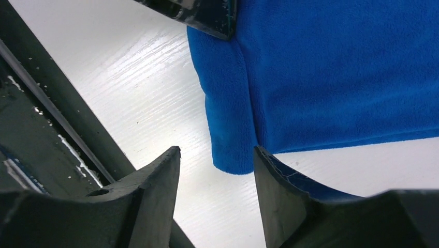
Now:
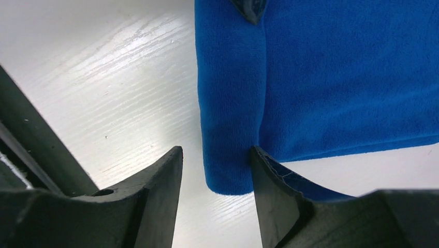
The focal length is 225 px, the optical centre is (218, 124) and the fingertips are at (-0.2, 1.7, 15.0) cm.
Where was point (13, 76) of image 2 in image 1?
[67, 75]
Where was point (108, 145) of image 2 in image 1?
[140, 129]
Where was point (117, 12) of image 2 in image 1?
[142, 18]
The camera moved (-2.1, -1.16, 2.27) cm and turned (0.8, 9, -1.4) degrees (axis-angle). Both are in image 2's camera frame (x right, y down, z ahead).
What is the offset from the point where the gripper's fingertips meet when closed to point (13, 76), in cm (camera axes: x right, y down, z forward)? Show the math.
Match in image 1: (67, 75)
Lens distortion: small
With the camera's turn undone = (67, 75) rotated by (-0.8, -9, 1.4) degrees = (11, 67)
Shift in y = 67 − 76 = -9 px, too small to triangulate
Estimated depth ≈ 16.6 cm
Right of the camera ≈ -15.3 cm
Down from the camera ≈ -3.6 cm
Offset = (right, down, depth) − fingertips = (-15.3, -3.6, 16.6) − (-0.2, 1.7, 15.0) = (-15.1, -5.3, 1.6) cm
If I closed now, would that point be between the fingertips? no
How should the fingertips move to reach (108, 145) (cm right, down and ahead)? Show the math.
Match in image 1: (140, 129)
Lens distortion: small
With the camera's turn undone = (140, 129) rotated by (-0.8, -9, 1.4) degrees = (98, 130)
Shift in y = 130 − 145 = -15 px
Pixels from centre = 130 − 124 = 6 px
Depth = (focal length × move down − pixels from centre × move ahead) / shift = (225 × (-1.16) − 6 × 2.27) / (-15) = (-261 − 13.62) / (-15) = -274.62 / (-15) = 18.3 cm
Right of the camera = (x − centre x) × depth / focal length = (108 − 218) × 18.3 / 225 = -8.9 cm
Down from the camera = (y − centre y) × depth / focal length = (145 − 124) × 18.3 / 225 = 1.7 cm
Offset = (right, down, depth) − fingertips = (-8.9, 1.7, 18.3) − (-0.2, 1.7, 15.0) = (-8.7, 0.0, 3.3) cm
If I closed now, would that point be between the fingertips? no
